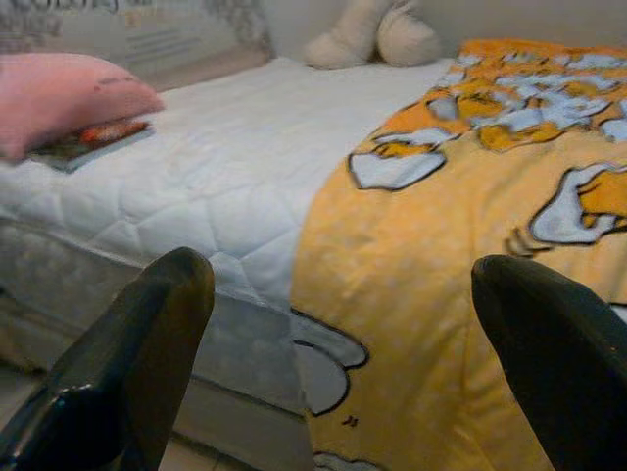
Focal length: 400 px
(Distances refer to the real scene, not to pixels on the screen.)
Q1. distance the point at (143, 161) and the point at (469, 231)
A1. Roughly 21.8 inches in a straight line.

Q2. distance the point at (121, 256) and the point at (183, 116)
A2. Roughly 18.5 inches in a straight line.

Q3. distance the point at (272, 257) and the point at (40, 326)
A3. Roughly 26.9 inches in a straight line.

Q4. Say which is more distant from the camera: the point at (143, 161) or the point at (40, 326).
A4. The farther one is the point at (40, 326).

